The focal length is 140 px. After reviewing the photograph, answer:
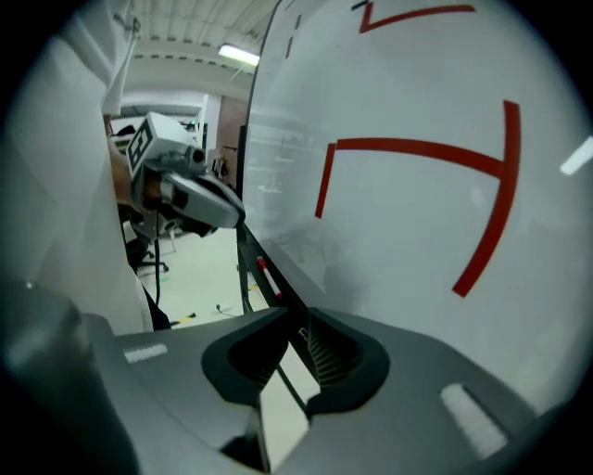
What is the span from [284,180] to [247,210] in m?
0.224

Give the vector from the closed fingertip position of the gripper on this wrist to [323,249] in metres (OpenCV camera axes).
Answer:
(0.037, -0.040, 0.048)

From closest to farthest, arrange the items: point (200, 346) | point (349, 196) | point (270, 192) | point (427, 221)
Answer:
1. point (200, 346)
2. point (427, 221)
3. point (349, 196)
4. point (270, 192)

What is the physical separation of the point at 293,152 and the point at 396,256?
178mm

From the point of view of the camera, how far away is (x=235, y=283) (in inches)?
44.15

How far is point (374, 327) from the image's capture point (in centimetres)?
6.3

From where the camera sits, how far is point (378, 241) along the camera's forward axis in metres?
0.101

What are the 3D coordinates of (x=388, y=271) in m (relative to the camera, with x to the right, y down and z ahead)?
(0.071, 0.027, 0.095)

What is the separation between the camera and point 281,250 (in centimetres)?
24.2

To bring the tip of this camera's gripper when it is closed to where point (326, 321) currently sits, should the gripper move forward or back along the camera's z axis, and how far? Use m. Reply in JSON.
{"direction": "back", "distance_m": 0.025}

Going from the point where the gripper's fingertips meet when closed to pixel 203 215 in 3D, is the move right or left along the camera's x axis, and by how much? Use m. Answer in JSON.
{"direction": "left", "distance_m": 0.093}

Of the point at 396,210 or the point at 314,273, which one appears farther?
the point at 314,273

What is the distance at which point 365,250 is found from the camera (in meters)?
0.111

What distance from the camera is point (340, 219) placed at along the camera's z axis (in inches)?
5.14

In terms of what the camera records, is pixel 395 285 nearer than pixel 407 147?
No

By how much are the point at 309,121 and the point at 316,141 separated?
3.4cm

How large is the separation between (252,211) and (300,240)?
8.59 inches

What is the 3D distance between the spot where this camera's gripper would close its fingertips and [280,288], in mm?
134

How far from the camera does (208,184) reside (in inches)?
6.47

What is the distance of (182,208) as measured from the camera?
0.404 ft

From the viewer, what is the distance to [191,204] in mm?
123

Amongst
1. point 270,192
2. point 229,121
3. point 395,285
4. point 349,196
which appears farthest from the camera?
point 229,121

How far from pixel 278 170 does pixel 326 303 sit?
8.39 inches

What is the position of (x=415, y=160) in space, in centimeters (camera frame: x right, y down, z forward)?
(7.8, -5.0, 6.9)

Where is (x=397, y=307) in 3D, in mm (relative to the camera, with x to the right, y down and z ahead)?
(78, 55, 89)
